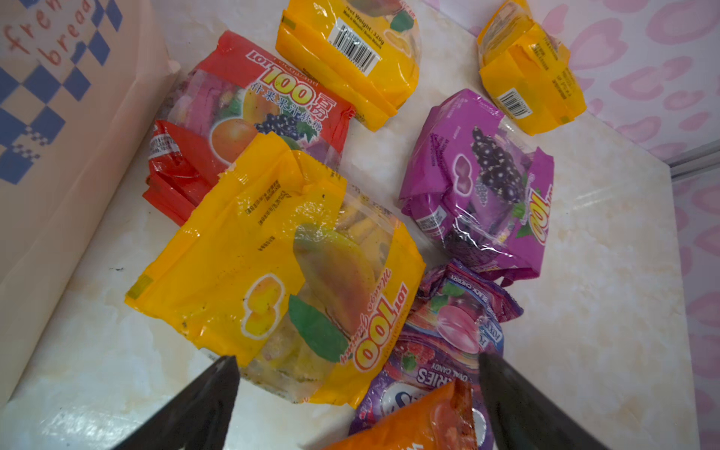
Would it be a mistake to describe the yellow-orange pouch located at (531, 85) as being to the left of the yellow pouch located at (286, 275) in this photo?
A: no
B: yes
B: yes
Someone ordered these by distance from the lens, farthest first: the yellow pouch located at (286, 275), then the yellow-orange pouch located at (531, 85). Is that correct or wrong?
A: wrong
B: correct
A: wrong
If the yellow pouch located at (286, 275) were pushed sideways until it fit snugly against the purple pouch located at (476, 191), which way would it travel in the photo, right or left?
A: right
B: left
A: right
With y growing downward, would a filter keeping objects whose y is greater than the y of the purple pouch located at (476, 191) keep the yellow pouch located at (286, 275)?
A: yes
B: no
A: yes
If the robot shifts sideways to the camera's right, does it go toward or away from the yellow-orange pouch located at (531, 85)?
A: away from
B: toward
B: toward
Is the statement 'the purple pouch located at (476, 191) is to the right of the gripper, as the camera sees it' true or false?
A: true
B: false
A: true
